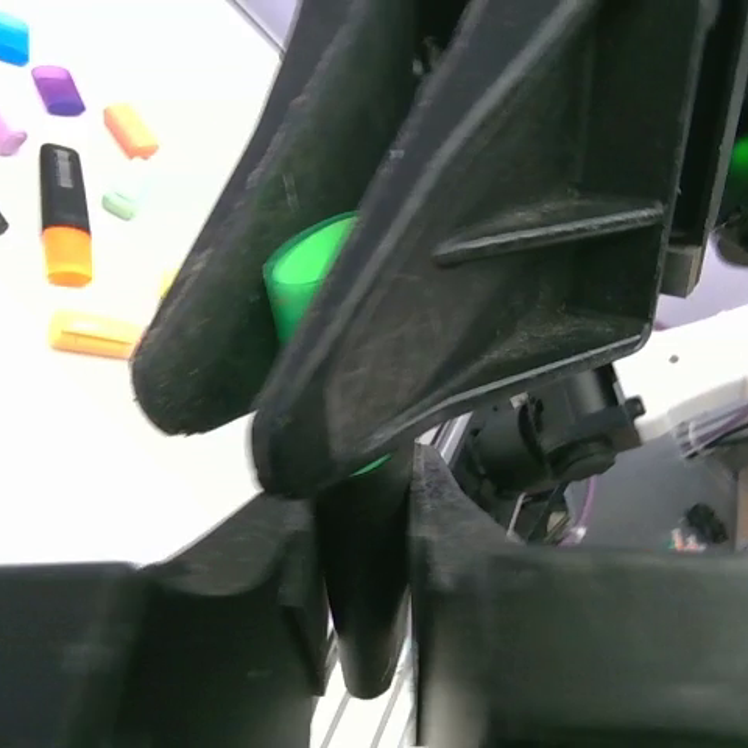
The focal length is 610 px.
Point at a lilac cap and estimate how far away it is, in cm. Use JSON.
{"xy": [56, 86], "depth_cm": 41.6}
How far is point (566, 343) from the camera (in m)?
0.108
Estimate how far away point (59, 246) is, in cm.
36.4
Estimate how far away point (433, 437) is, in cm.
50.8
